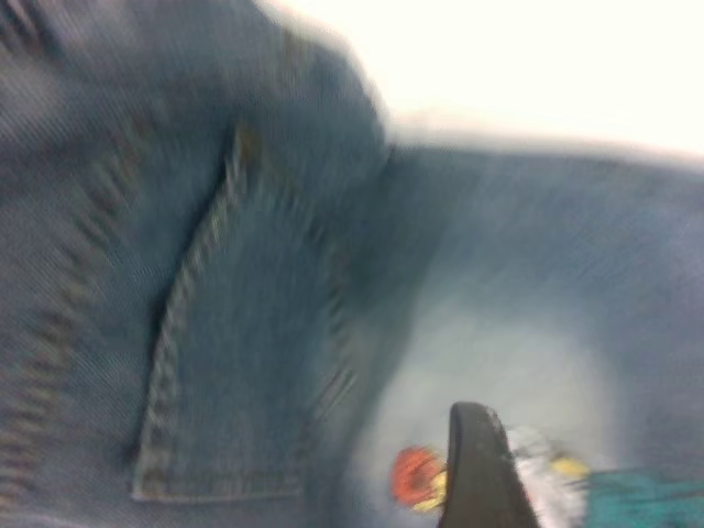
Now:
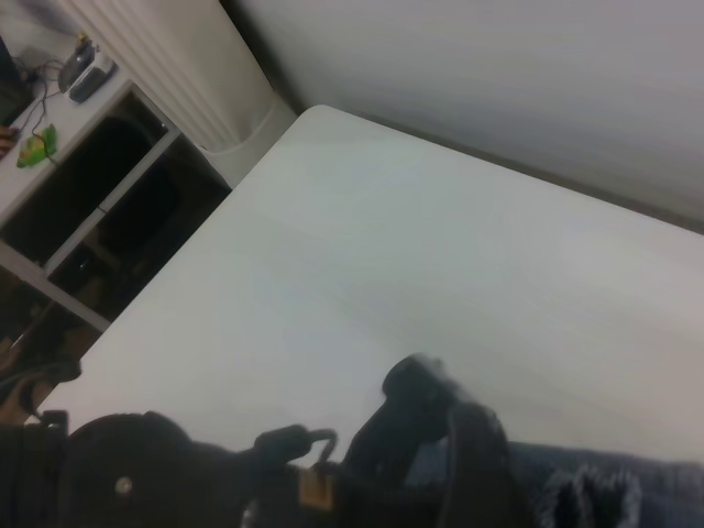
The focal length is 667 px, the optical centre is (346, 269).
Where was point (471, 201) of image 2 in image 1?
out of view
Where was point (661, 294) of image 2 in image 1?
out of view
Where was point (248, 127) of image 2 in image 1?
out of view
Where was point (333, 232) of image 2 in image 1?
out of view
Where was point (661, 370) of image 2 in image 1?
out of view
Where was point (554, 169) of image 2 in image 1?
out of view
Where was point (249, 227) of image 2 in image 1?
out of view
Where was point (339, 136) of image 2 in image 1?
out of view
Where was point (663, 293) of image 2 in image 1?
out of view
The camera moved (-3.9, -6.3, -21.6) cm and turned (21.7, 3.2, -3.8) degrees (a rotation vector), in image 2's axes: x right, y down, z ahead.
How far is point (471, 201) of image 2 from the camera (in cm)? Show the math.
Same point in image 1: out of view, so can't triangulate
Estimated depth ≈ 67.5 cm
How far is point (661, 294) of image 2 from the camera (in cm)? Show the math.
Same point in image 1: out of view, so can't triangulate
Estimated depth ≈ 52.8 cm
